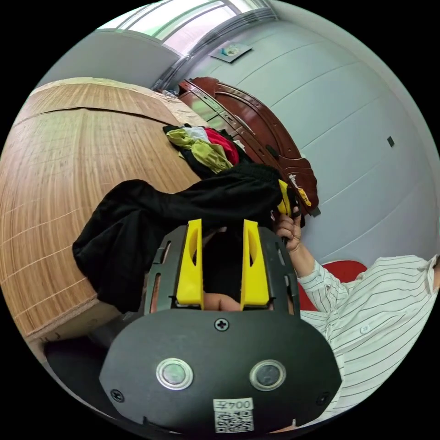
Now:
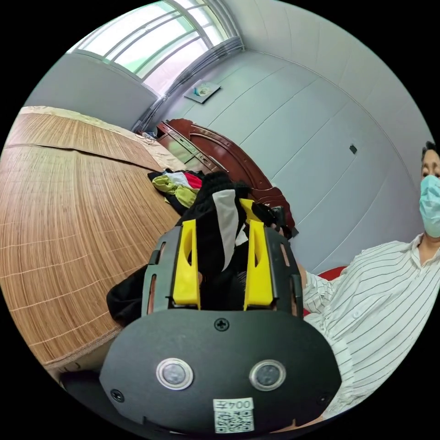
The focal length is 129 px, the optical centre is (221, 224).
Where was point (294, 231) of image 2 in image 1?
[316, 210]
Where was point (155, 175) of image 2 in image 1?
[171, 129]
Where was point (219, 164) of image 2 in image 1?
[245, 125]
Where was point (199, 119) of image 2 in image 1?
[226, 78]
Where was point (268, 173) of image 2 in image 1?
[298, 143]
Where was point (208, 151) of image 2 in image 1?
[234, 110]
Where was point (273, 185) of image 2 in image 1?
[302, 156]
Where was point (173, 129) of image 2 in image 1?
[197, 87]
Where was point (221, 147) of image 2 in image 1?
[250, 108]
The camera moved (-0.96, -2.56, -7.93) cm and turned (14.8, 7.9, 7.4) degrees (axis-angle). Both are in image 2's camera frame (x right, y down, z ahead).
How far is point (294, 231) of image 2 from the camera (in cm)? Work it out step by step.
Same point in image 1: (316, 210)
Lens distortion: too large to triangulate
Depth by eye ≈ 151.1 cm
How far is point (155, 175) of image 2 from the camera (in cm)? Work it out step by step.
Same point in image 1: (171, 129)
Lens distortion: too large to triangulate
Depth by eye ≈ 75.2 cm
